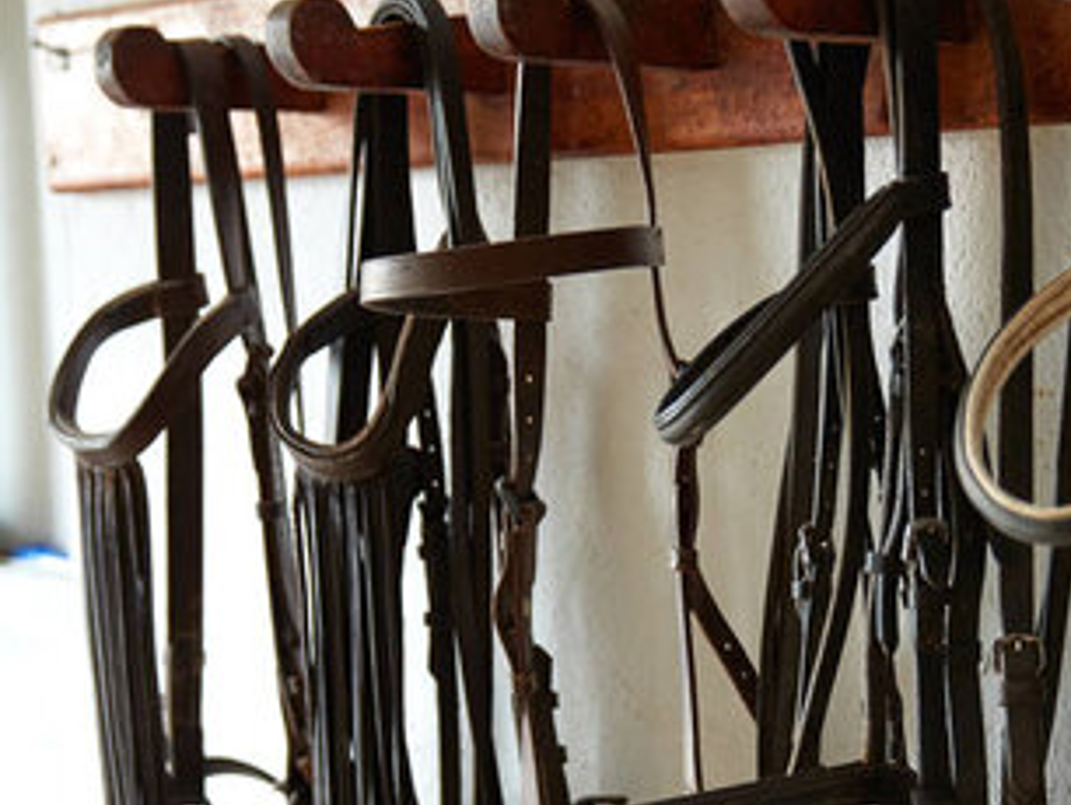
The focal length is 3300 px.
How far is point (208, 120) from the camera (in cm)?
198.2
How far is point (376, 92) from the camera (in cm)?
189.2
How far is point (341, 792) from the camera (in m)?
2.016
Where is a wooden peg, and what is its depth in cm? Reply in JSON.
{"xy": [365, 50], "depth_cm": 186.1}
